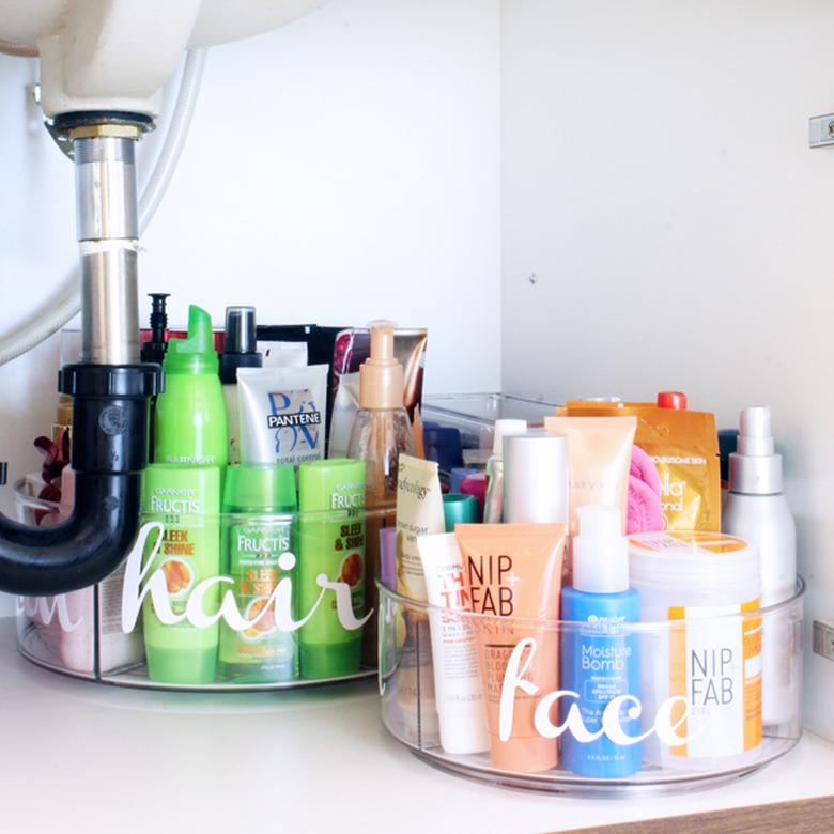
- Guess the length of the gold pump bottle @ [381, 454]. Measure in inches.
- 8.1 inches
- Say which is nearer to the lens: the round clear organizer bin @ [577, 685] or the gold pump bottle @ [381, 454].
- The round clear organizer bin
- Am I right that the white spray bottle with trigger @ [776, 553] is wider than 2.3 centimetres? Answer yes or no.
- Yes
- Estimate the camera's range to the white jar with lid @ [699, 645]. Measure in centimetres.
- 85.6 centimetres
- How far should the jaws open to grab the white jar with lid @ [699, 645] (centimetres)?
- 6.0 centimetres
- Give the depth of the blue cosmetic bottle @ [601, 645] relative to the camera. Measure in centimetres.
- 84.4 centimetres
